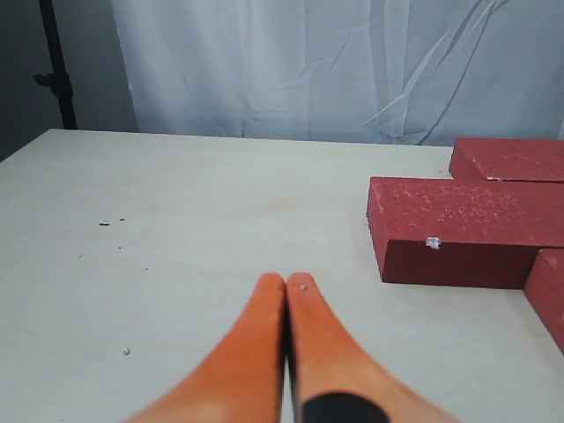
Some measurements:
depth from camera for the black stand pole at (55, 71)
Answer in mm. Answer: 682 millimetres
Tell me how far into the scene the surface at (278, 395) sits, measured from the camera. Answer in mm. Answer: 67 millimetres
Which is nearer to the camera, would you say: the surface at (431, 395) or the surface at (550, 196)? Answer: the surface at (431, 395)
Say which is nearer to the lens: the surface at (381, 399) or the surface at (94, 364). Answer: the surface at (381, 399)
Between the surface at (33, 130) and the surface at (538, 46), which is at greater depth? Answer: the surface at (33, 130)
